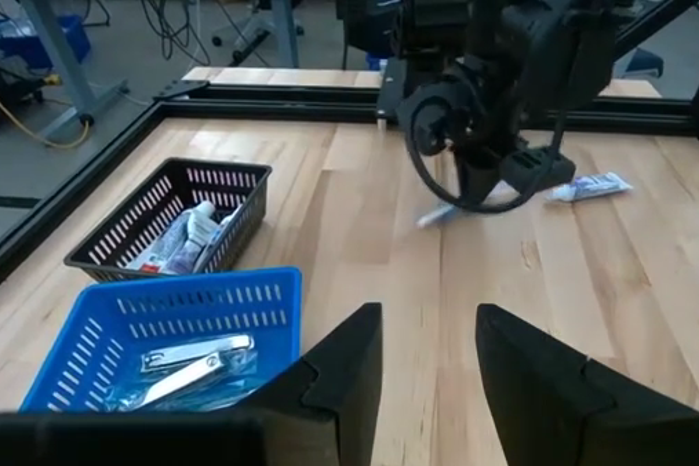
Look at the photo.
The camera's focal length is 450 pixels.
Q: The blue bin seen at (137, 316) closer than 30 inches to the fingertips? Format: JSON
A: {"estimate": true}
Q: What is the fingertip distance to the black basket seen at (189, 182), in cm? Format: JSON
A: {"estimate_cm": 41.3}
